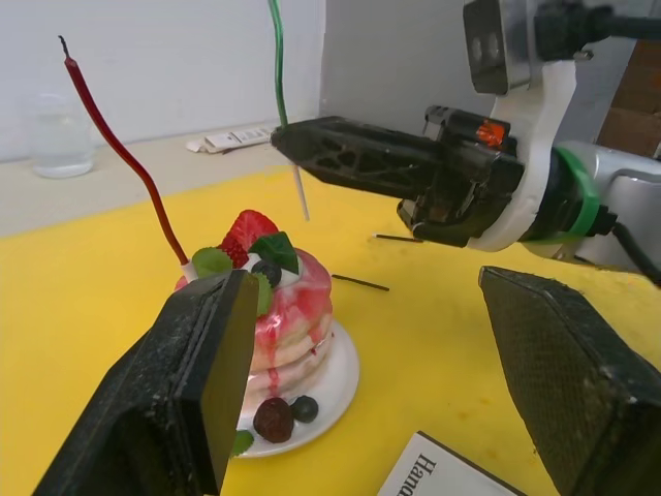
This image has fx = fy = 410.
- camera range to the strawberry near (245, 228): 22.8cm
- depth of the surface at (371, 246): 38.2cm
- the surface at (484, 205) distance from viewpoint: 17.9cm
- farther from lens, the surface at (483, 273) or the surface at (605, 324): the surface at (483, 273)
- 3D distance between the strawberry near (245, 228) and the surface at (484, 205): 12.6cm
